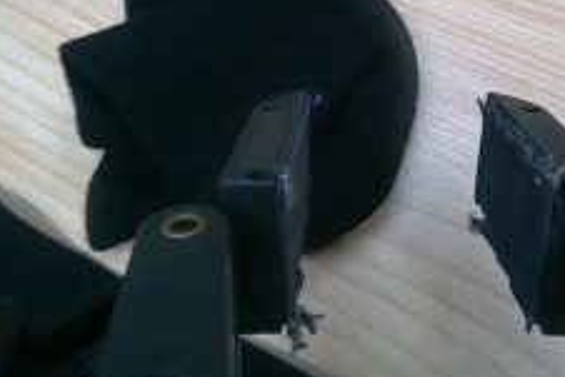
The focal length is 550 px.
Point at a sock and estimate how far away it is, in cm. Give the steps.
Position in the image: (263, 21)
Endpoints: (76, 101), (414, 51)
Size in the image = √((414 − 76)² + (101 − 51)²) = 342 px
Actual size ≈ 9.5 cm
Distance = focal length × actual size ÷ size in the image = 550 × 9.5 ÷ 342 = 15.3 cm
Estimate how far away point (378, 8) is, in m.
0.165
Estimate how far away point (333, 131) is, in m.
0.148
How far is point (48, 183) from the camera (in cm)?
16.3
